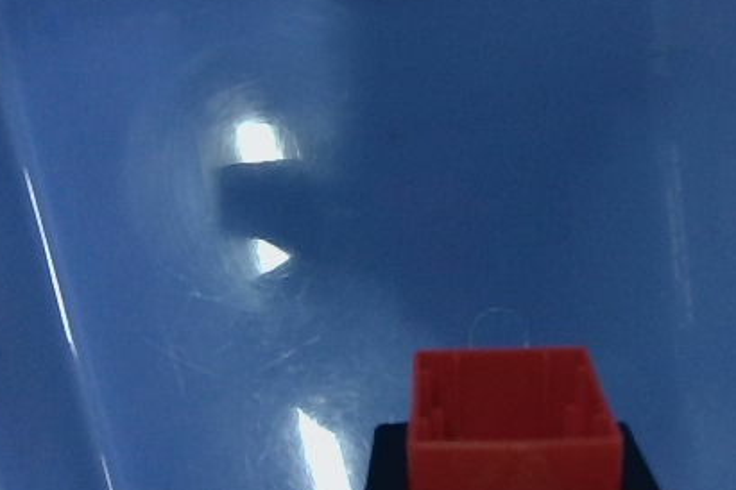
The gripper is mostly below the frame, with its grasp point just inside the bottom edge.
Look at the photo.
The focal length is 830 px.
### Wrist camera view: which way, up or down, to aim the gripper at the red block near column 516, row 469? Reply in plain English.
Up from the camera's view.

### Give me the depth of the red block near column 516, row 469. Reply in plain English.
12.5 centimetres, roughly.

